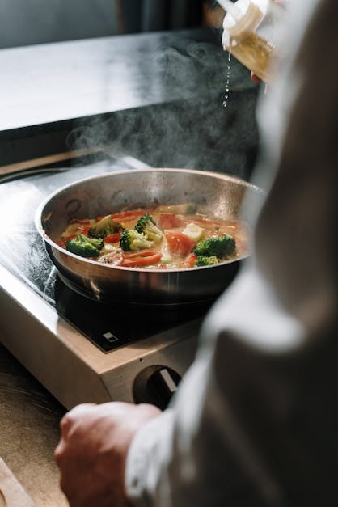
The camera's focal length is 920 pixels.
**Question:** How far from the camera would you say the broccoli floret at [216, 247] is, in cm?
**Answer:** 108.3 centimetres

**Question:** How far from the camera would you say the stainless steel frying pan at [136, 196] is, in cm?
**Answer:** 121.5 centimetres

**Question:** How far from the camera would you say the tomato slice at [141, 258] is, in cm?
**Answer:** 108.9 centimetres

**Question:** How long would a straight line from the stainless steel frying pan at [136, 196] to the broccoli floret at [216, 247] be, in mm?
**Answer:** 179 millimetres

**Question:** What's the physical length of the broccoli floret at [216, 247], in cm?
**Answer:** 4.9 centimetres

